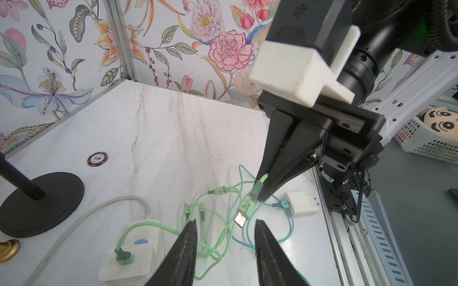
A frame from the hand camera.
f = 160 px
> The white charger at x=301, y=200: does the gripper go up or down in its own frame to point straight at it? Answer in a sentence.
It's down.
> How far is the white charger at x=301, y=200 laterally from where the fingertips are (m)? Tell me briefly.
Approximately 0.163 m to the right.
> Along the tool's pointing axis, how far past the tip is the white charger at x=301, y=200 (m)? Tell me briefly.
Approximately 0.195 m.
